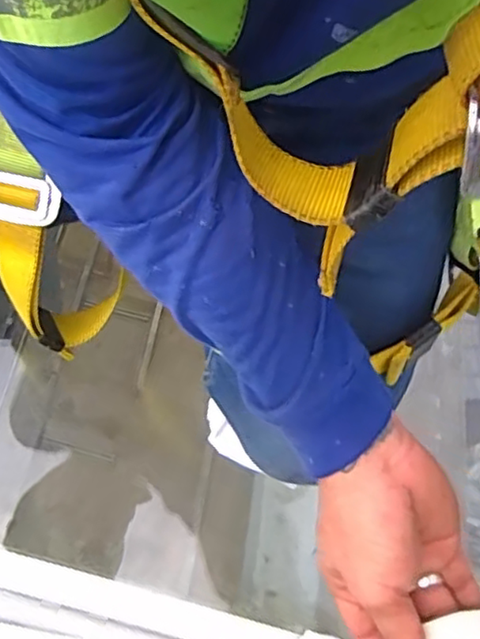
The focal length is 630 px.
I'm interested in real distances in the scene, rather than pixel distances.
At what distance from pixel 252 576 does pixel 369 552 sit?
2.379 feet

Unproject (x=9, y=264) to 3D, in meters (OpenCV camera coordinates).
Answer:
(-0.182, -0.042, 0.483)

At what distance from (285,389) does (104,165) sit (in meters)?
0.16

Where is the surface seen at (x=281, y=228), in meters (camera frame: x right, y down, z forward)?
(0.022, -0.052, 0.357)

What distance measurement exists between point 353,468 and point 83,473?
3.163 feet

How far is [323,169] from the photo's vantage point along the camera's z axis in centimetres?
30.6

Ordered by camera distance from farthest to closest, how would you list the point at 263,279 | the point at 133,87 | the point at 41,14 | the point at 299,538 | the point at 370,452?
1. the point at 299,538
2. the point at 370,452
3. the point at 263,279
4. the point at 133,87
5. the point at 41,14

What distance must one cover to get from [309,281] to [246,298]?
0.04 m

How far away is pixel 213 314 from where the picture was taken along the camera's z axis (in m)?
0.35

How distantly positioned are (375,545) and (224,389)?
0.626 feet

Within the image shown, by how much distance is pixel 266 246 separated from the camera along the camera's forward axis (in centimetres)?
34.8

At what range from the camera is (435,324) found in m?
0.46

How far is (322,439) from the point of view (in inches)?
14.73

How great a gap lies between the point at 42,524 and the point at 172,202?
105.6 cm

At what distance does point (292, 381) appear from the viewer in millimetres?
360

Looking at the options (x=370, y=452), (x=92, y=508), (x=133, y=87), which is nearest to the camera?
(x=133, y=87)

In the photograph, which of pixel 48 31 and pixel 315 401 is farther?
pixel 315 401

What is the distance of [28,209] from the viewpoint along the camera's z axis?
442 mm

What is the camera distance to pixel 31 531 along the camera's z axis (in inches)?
48.15

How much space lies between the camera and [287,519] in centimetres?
108.4

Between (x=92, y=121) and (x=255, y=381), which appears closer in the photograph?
(x=92, y=121)

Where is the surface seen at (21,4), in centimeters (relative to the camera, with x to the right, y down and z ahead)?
(-8.4, -12.1, 21.8)

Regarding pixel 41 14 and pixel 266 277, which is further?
pixel 266 277
